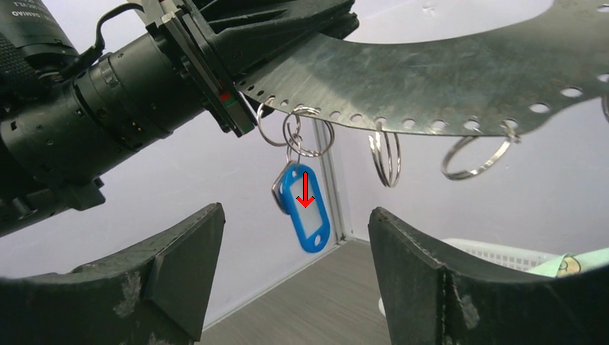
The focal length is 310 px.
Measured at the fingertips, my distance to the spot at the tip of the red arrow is 0.007 m.
